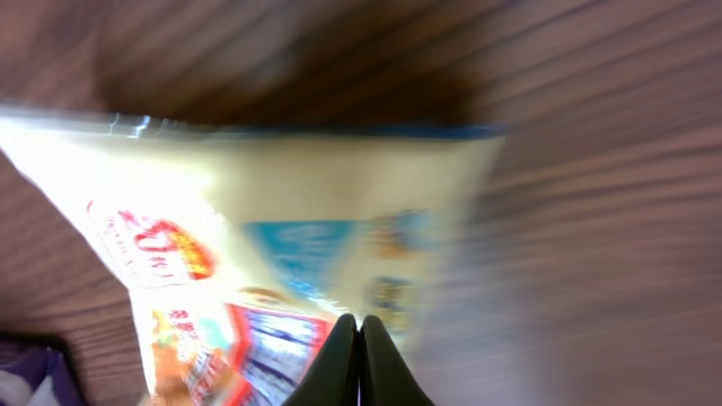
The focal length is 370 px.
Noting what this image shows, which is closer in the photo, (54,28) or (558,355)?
(54,28)

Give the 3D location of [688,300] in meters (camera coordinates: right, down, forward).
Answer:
(0.128, 0.038, 0.141)

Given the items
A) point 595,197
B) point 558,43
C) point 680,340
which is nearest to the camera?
point 558,43

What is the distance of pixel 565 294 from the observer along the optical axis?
14.5cm

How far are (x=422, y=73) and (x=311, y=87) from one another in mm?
34

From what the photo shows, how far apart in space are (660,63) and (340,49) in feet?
0.299

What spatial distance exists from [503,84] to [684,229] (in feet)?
0.279

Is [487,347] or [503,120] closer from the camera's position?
[503,120]

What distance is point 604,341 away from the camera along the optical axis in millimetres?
155

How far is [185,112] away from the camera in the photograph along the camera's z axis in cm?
12.3

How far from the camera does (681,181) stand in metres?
0.118

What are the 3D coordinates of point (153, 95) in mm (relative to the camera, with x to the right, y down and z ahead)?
(-68, -35, 121)

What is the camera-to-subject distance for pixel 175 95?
0.120m

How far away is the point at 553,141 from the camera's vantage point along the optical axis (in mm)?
116

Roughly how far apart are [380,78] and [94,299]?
169 millimetres

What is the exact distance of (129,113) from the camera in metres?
0.125

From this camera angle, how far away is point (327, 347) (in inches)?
2.92

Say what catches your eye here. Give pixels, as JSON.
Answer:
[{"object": "blurred bag", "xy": [271, 259]}]
